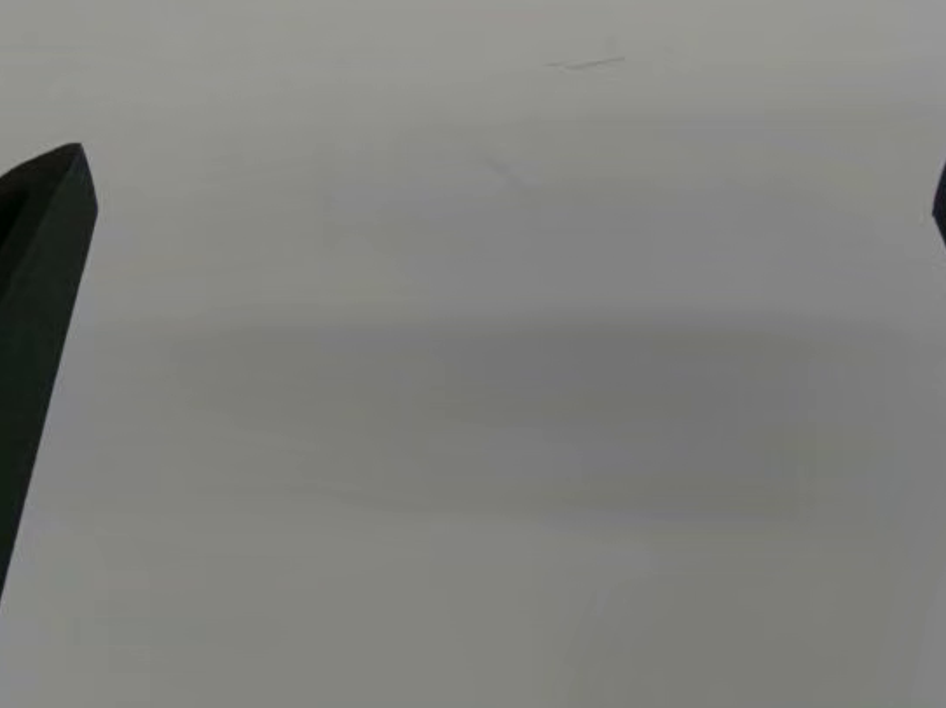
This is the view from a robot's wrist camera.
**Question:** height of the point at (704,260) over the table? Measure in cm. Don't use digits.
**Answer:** Zero centimetres.

